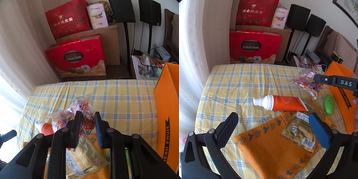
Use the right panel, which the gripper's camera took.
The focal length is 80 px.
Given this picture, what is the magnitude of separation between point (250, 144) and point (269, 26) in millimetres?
574

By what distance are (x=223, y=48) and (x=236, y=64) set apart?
12.9 cm

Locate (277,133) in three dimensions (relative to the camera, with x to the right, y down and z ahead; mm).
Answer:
(16, 85, 149)

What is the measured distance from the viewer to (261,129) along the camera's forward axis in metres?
0.148

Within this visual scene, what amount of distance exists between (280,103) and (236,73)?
162mm

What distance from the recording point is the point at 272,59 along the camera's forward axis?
52.3 centimetres

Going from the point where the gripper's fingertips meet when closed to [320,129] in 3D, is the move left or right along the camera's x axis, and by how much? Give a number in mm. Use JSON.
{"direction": "right", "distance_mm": 47}

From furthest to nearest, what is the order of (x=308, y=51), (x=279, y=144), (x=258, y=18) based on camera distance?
(x=308, y=51)
(x=258, y=18)
(x=279, y=144)

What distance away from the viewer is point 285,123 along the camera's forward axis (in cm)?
16.6

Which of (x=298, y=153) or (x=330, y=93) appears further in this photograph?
(x=330, y=93)

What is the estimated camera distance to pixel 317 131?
7.5cm

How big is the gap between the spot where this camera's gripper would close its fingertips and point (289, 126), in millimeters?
63

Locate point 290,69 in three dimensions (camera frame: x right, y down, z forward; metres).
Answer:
(0.084, -0.076, 0.305)

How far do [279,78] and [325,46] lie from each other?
3.122ft

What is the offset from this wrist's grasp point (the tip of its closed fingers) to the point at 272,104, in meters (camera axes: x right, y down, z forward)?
(0.001, -0.003, 0.038)

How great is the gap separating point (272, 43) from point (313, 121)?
0.458 m

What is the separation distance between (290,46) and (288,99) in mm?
890

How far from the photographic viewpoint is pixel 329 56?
696 mm

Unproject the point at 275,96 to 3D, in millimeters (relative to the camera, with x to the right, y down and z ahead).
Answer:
(14, 16, 176)

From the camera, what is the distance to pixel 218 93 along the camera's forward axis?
0.190 metres

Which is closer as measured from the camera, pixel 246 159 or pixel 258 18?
pixel 246 159

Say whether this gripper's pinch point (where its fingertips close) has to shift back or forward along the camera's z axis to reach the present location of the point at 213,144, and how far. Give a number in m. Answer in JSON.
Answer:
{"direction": "back", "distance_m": 0.083}

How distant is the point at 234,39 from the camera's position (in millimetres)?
373

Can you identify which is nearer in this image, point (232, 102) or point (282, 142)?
point (282, 142)

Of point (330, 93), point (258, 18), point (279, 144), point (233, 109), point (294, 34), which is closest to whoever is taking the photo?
point (279, 144)

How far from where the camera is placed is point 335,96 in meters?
0.254

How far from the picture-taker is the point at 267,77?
0.253 meters
